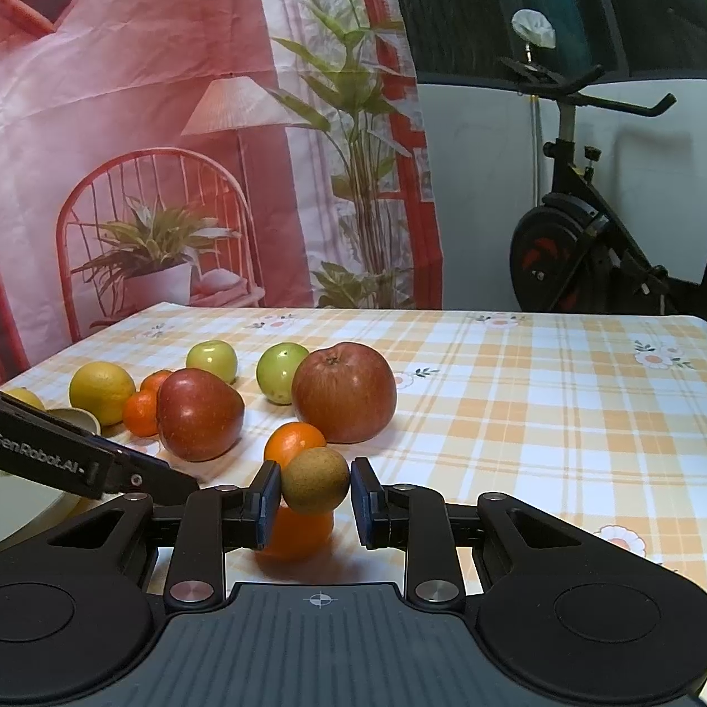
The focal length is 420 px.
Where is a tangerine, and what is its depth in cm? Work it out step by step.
Pixel: (140, 408)
Opposite edges: (139, 391), (140, 437)
Apparent span = sqrt((140 - 139)^2 + (437 - 391)^2) = 46 px
Actual span ≈ 3.5 cm
Depth = focal length * actual span / apparent span = 420 * 3.5 / 46 = 32.0 cm
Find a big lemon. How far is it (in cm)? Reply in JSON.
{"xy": [100, 387], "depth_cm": 31.6}
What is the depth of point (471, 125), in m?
1.26
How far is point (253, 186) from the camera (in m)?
0.81
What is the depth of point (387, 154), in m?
0.91
